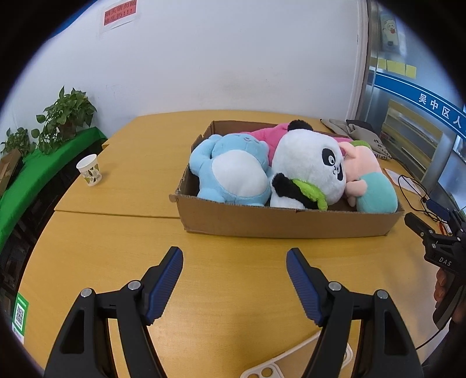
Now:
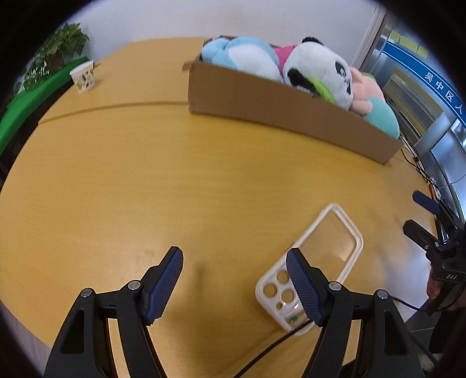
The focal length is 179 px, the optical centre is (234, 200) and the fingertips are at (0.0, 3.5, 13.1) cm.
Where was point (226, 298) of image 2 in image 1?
out of view
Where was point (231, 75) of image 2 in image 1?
[214, 206]
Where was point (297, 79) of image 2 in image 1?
[283, 185]
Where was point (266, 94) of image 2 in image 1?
[250, 217]
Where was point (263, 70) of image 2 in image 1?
[247, 184]
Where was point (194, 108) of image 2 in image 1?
[188, 229]
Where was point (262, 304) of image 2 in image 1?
out of view
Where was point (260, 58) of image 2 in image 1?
[243, 170]
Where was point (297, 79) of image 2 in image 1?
[282, 186]
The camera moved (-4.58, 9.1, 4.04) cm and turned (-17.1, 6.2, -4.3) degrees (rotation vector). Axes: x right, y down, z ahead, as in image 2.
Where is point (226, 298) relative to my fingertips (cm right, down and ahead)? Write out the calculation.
Match in image 1: out of view, so can't triangulate
Estimated depth ~ 13.8 cm
Right of the camera ~ -0.7 cm
Down from the camera ~ 8.5 cm
From the fingertips = (right, down, depth) - fingertips = (-0.7, 8.5, 13.8) - (0.0, 3.5, 13.1) = (-0.7, 5.0, 0.7) cm
Between the fingers? no
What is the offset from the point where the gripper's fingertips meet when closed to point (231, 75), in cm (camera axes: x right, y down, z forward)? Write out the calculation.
Match in image 1: (214, 206)
Lens distortion: too large to triangulate
Estimated depth ~ 18.1 cm
Right of the camera ~ -0.3 cm
Down from the camera ~ -15.5 cm
From the fingertips = (right, down, depth) - fingertips = (-0.3, -15.5, 18.1) - (0.0, 3.5, 13.1) = (-0.3, -19.0, 5.0) cm
Between the fingers? no
